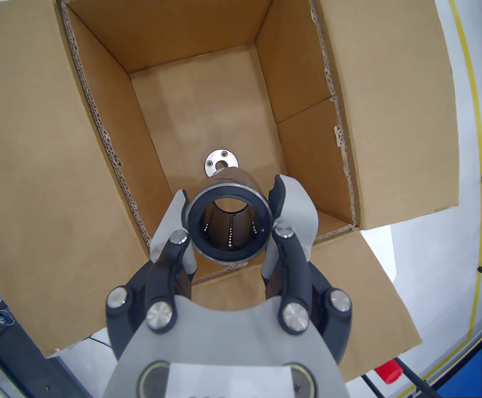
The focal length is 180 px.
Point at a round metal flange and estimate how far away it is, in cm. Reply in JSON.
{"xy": [223, 156], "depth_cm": 29.8}
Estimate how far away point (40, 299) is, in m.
0.144
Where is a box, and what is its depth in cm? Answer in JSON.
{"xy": [119, 97], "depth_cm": 21.7}
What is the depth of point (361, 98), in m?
0.167
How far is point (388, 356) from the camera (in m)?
0.150
